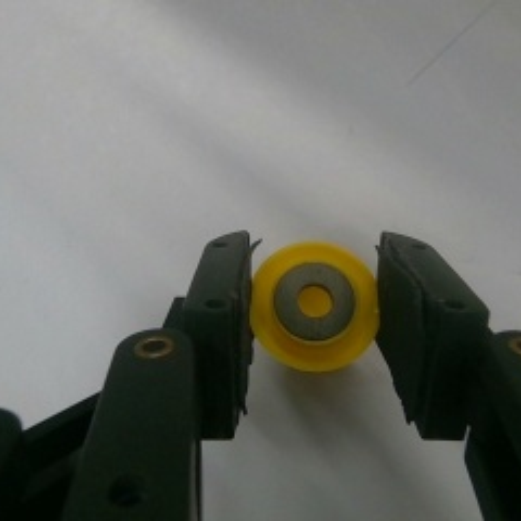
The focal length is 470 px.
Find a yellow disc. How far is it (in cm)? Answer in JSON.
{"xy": [311, 354], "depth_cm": 9.0}
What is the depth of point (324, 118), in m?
0.16
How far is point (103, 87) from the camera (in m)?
0.17
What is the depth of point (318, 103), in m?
0.16
